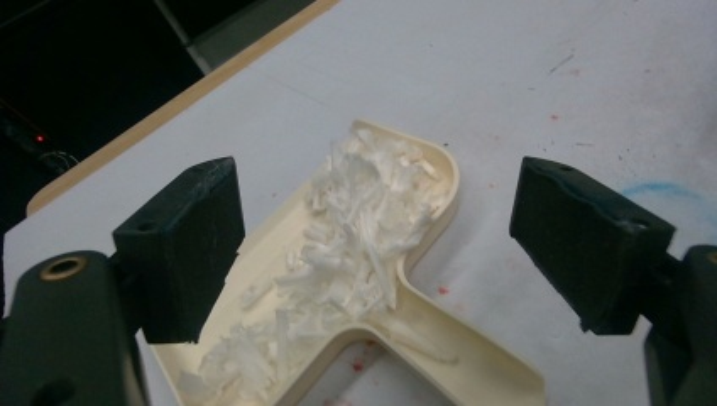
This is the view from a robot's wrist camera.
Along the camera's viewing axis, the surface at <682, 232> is 15.1 centimetres out.
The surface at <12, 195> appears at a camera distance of 107.0 centimetres.
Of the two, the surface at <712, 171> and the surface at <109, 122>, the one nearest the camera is the surface at <712, 171>.
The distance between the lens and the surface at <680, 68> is 20.6 centimetres.
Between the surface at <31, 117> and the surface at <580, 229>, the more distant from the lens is the surface at <31, 117>.
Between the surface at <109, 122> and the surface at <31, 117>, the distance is 26.6 centimetres.
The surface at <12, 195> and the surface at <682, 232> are 147.3 centimetres apart.
